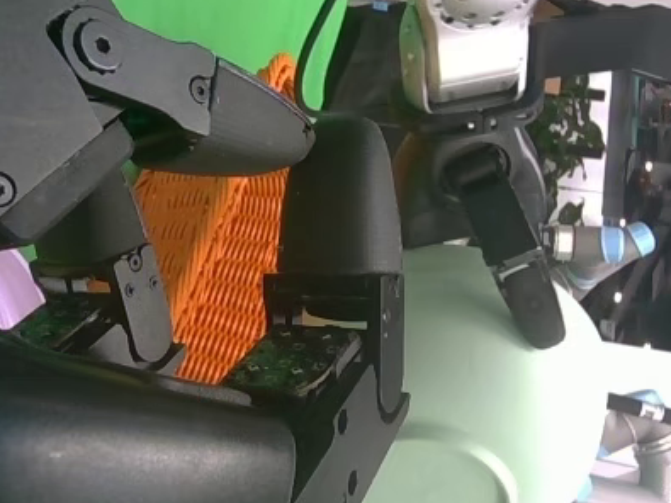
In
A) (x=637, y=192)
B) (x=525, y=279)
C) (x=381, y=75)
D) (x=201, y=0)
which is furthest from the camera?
(x=637, y=192)

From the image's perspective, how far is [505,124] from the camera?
0.361 meters

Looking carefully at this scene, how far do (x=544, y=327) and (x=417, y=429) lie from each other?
8.6 centimetres

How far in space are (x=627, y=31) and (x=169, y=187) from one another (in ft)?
0.900

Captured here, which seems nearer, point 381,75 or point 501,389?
point 501,389

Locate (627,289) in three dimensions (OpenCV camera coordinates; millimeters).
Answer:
(2511, 332, 5722)

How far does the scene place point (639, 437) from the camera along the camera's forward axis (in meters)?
1.633

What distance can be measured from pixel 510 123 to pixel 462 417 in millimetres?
160

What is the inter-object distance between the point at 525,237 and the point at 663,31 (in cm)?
12.2

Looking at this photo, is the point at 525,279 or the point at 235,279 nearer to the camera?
the point at 525,279

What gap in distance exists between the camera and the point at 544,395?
350 mm

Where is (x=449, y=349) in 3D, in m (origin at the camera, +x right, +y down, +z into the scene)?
(0.061, 0.053, 0.356)

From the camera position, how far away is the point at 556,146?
4765 millimetres

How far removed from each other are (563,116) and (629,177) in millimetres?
1169

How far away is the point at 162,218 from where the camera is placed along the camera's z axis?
40.3cm

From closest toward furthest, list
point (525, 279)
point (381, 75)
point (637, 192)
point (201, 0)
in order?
point (525, 279)
point (201, 0)
point (381, 75)
point (637, 192)

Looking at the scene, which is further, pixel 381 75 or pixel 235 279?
pixel 381 75

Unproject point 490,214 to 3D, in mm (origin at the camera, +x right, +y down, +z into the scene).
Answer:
(82, -19, 354)

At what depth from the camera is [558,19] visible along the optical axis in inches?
13.29

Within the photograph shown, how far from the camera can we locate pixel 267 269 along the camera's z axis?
1.842ft

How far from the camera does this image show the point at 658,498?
61.43 inches

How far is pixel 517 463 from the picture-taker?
351 mm

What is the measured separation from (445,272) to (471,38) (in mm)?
128
